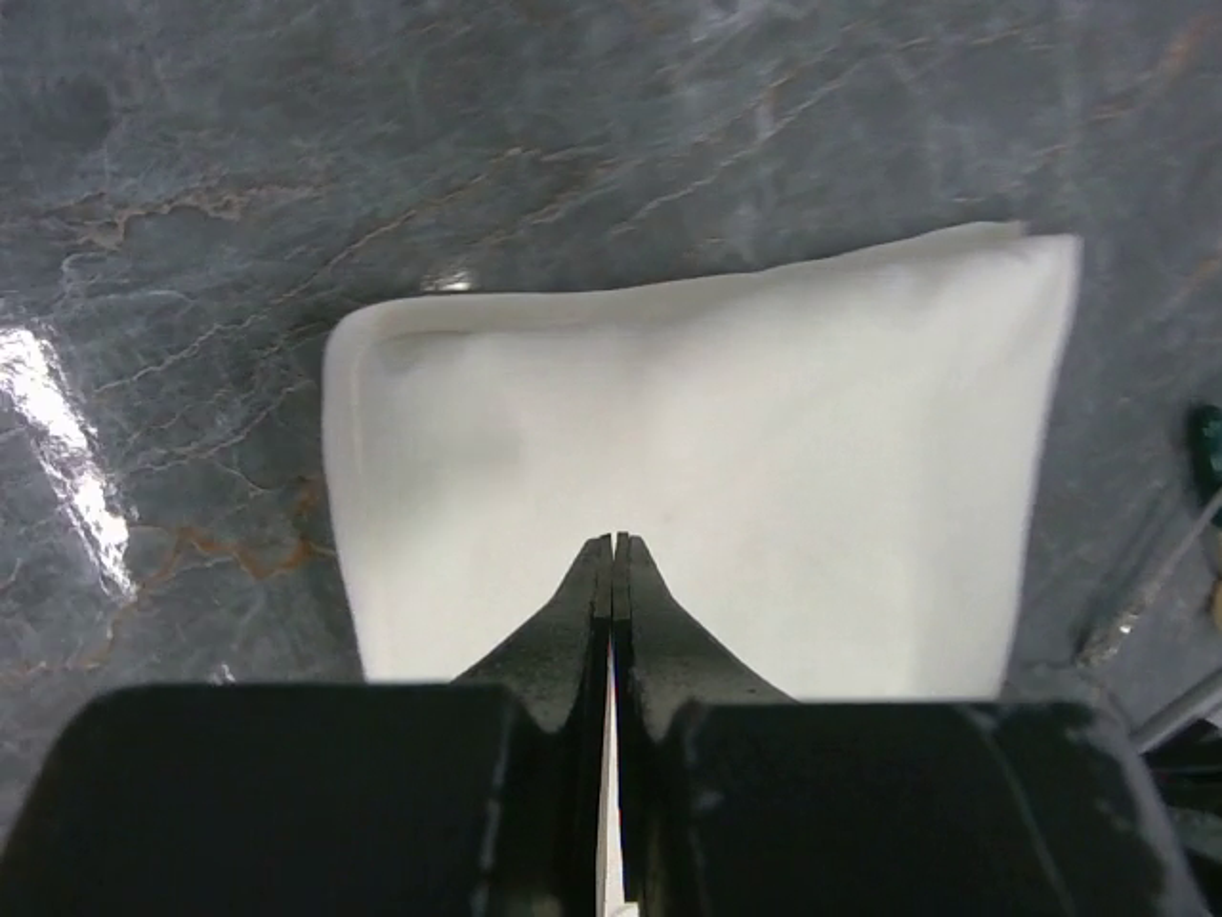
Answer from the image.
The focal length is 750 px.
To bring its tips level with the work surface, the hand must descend 2.7 inches.
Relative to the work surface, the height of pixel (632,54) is 0.0 inches.
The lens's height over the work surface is 7.5 inches.
